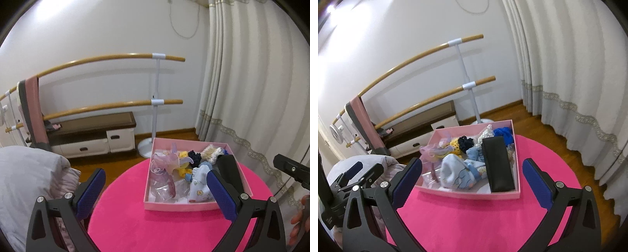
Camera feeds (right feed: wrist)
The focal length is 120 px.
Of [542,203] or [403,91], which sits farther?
[403,91]

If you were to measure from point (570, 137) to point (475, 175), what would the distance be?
1.216 m

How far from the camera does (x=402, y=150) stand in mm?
1492

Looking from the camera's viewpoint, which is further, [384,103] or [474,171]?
[384,103]

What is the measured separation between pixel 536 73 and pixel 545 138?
0.810 meters

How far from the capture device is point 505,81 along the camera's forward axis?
179.2 centimetres

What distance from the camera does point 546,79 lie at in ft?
3.459

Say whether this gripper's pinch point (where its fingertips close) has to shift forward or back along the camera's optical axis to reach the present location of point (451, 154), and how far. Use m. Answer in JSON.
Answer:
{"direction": "forward", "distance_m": 0.168}

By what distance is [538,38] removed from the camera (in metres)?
0.857

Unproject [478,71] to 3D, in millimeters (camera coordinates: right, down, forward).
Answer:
(105, -766, 1606)

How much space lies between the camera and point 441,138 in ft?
1.658

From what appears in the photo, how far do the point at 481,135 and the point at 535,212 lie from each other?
26.5 cm

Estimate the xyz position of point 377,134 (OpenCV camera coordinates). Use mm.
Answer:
(-1302, 131, 1281)

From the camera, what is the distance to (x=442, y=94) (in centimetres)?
129.2

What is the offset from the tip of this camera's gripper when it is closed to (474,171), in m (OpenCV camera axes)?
(0.009, 0.087, 0.169)

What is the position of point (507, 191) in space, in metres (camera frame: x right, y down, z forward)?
(0.092, 0.164, 0.252)

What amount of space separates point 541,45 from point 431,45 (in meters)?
1.312

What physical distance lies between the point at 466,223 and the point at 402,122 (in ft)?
5.748

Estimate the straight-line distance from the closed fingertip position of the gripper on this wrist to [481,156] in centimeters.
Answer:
23.0

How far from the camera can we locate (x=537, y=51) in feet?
3.411

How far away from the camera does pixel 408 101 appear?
61.43 inches

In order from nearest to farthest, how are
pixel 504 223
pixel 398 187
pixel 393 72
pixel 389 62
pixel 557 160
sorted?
pixel 398 187, pixel 504 223, pixel 557 160, pixel 393 72, pixel 389 62

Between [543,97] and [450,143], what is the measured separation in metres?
1.304

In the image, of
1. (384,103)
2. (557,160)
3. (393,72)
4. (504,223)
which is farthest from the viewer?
(384,103)

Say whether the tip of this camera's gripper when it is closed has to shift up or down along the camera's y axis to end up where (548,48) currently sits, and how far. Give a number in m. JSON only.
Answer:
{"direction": "up", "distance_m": 0.808}

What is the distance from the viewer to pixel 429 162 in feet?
1.099

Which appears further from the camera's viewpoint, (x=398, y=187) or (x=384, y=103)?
(x=384, y=103)
